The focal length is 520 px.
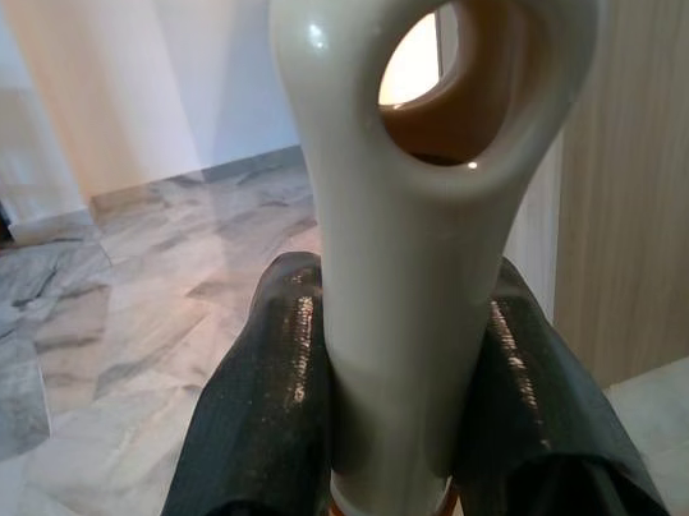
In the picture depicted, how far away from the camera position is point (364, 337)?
0.063m

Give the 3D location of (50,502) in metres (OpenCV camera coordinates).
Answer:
(-0.562, 0.468, 1.013)

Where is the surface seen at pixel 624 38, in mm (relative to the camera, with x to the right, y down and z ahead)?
(397, -311, 726)

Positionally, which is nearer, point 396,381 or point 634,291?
point 396,381

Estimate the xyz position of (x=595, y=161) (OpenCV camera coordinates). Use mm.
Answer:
(380, -147, 783)

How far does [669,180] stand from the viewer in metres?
0.839

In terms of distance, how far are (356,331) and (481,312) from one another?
1.5 cm

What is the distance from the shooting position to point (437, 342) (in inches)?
2.39

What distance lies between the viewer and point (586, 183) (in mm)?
794

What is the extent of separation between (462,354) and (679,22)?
89.8 centimetres

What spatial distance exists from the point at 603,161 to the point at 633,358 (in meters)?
0.442

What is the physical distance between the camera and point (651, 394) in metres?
0.996

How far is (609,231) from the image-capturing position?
84.7cm

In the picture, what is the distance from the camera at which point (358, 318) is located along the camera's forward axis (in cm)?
6.2

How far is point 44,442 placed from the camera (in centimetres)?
115.9

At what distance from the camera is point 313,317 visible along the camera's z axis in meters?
0.072

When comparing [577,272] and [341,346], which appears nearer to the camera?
[341,346]

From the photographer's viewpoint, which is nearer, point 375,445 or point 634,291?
point 375,445

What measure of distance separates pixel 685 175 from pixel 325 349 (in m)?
0.970

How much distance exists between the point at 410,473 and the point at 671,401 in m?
1.109
